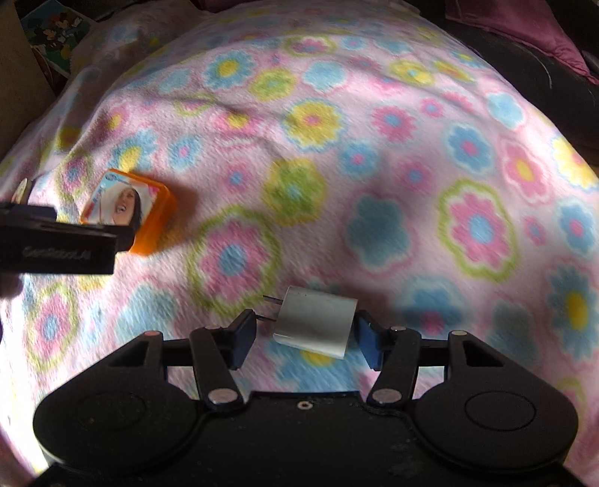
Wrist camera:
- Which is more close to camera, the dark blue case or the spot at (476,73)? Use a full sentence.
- I don't see a dark blue case.
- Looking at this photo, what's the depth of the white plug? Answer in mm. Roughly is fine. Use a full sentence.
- Seen from the camera, the white plug lies at a depth of 127 mm.
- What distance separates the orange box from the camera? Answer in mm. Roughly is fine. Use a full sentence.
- From the viewpoint of this photo, the orange box is 178 mm away.
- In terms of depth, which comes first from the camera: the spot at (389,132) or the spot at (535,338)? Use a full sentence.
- The nearer to the camera, of the spot at (389,132) and the spot at (535,338), is the spot at (535,338).
